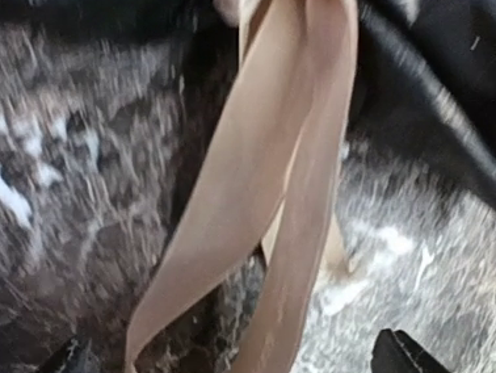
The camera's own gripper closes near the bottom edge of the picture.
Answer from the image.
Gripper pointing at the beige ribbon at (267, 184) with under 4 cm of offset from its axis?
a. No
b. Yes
b
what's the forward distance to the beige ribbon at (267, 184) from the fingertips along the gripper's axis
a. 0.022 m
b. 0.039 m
b
